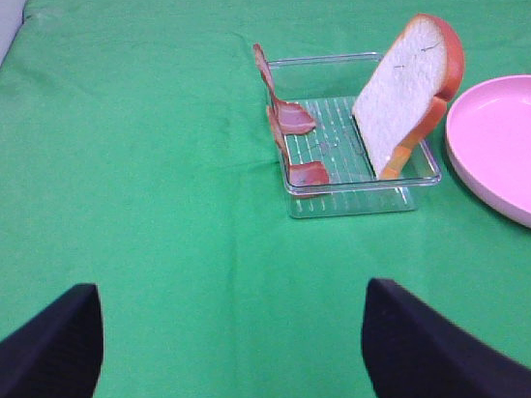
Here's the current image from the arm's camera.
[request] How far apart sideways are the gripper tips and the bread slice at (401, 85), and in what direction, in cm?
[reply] Probably 16.3 centimetres right.
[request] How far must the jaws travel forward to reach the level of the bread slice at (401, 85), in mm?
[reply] Estimated 343 millimetres.
